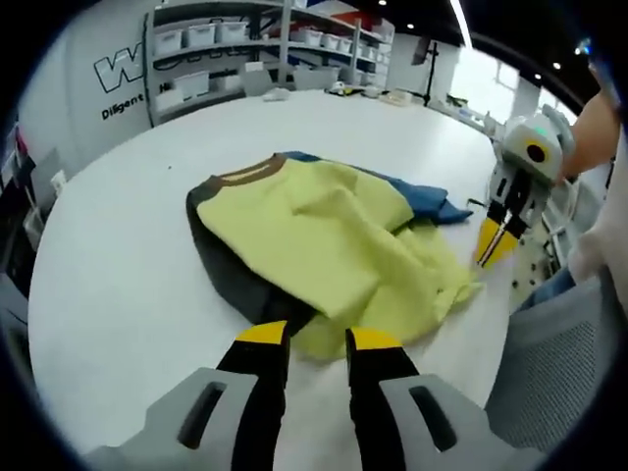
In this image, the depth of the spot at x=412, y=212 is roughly 23.0 cm.
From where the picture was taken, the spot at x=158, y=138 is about 48.0 cm away.
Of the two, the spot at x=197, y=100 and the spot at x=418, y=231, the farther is the spot at x=197, y=100.
